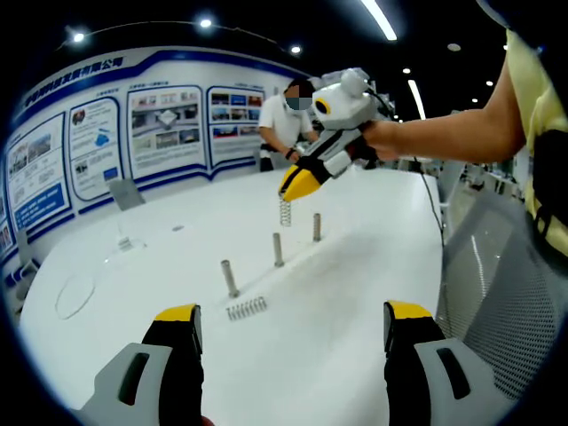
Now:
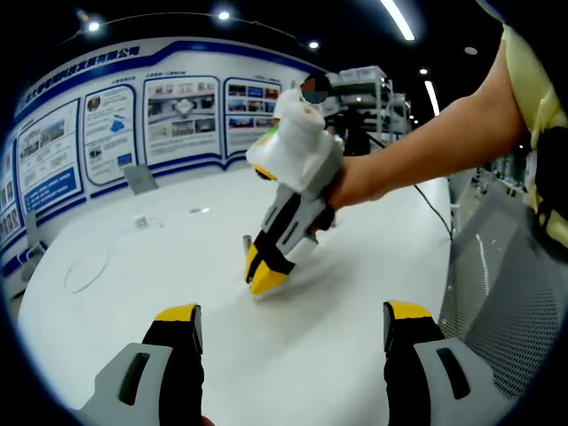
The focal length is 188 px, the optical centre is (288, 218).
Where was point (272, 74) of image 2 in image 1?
[255, 81]
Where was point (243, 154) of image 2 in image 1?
[228, 164]
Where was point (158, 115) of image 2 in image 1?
[142, 127]
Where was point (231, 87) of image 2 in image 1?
[213, 96]
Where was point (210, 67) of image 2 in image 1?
[193, 76]
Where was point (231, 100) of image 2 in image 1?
[214, 109]
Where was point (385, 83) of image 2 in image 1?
[368, 85]
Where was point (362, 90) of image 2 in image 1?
hidden
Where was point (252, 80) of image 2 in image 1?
[235, 88]
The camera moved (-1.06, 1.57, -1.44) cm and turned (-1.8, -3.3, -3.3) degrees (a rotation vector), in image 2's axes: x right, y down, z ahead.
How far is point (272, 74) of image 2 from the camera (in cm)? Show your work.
Same point in image 1: (255, 81)
Lens distortion: too large to triangulate
Estimated depth ≈ 224.9 cm
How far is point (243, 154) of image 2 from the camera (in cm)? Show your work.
Same point in image 1: (228, 164)
Lens distortion: small
Without the rotation = (228, 164) rotated by (1.8, 3.3, 3.3) degrees = (243, 155)
Shift in y = 155 − 154 = 1 px, too small to triangulate
Estimated depth ≈ 245.1 cm
